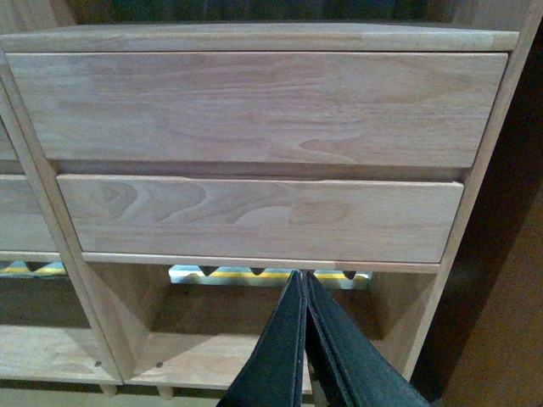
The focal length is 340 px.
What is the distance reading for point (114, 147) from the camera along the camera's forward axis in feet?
1.400

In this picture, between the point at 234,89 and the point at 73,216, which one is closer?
the point at 234,89

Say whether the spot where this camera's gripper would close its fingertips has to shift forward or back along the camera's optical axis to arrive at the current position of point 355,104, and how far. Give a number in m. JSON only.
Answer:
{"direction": "forward", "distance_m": 0.276}

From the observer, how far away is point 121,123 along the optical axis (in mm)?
407

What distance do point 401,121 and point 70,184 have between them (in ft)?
1.432

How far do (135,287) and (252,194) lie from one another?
0.424 metres

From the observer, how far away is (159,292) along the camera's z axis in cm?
84.6

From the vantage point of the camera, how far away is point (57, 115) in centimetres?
40.9

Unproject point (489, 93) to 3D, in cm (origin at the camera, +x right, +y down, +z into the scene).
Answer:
(23.5, -12.2, 36.1)

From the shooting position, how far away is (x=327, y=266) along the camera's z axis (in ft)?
1.646

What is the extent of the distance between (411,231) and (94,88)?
43.9cm

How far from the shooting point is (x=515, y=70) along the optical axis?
0.350 m

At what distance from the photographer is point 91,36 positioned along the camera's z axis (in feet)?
1.193

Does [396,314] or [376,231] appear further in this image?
[396,314]

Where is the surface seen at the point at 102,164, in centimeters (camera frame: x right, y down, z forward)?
(-22.6, -5.6, 44.9)

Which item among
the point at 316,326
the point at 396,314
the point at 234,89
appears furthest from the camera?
the point at 396,314

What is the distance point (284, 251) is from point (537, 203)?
0.350 m

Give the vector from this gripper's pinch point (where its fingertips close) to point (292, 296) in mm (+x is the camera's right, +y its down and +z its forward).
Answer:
(-3, 0, -16)

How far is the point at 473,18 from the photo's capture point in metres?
0.416

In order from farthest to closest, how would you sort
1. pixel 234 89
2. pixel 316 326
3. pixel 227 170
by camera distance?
1. pixel 227 170
2. pixel 234 89
3. pixel 316 326

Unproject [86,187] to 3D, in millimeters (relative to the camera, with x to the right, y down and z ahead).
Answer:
(-254, -27, 462)

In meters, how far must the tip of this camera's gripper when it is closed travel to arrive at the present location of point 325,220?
0.367

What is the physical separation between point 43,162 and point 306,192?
35.2 centimetres

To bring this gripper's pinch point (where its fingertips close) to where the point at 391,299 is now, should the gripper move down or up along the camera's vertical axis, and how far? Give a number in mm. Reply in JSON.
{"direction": "down", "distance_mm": 168}

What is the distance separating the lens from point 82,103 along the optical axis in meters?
0.398

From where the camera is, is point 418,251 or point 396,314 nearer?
point 418,251

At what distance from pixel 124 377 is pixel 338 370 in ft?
2.487
